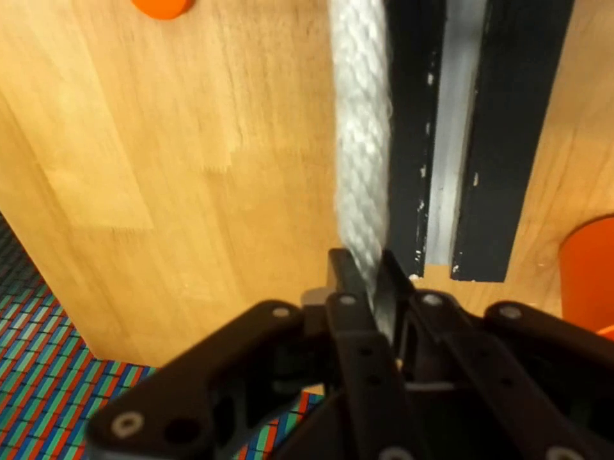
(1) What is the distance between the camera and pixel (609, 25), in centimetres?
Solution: approximately 21.6 cm
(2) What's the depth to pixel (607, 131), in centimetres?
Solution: approximately 24.8 cm
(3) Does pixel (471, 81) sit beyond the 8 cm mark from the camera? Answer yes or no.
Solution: yes
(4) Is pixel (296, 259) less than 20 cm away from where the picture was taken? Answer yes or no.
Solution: no
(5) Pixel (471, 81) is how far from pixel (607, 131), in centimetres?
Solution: approximately 10.8 cm
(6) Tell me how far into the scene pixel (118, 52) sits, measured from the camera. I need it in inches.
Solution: approximately 10.6 in
